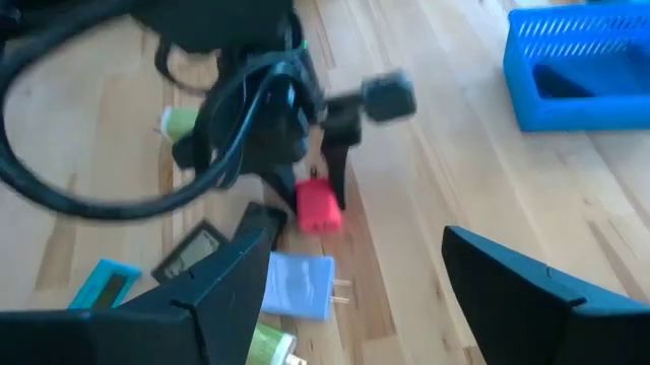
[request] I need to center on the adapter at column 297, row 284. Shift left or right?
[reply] Should be left.
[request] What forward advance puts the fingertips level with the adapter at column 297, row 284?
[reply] The adapter at column 297, row 284: 11.0 cm.
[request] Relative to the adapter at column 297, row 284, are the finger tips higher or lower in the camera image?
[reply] In the camera image, the finger tips appear higher than the adapter at column 297, row 284.
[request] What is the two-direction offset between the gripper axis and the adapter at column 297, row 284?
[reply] Move the gripper 3.7 cm to the left and 10.4 cm down.
